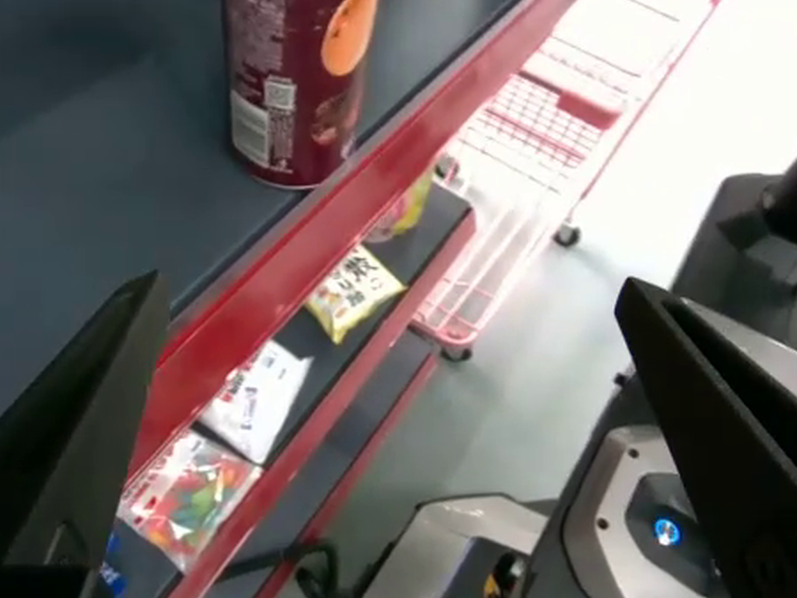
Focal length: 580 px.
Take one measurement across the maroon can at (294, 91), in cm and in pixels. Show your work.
Real size ~ 6.2 cm
Opposite edges: (231, 91), (363, 91)
Size in pixels = 363 - 231 = 132 px
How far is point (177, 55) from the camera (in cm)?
34.2
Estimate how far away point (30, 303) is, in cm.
24.5
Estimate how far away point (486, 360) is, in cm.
139.9
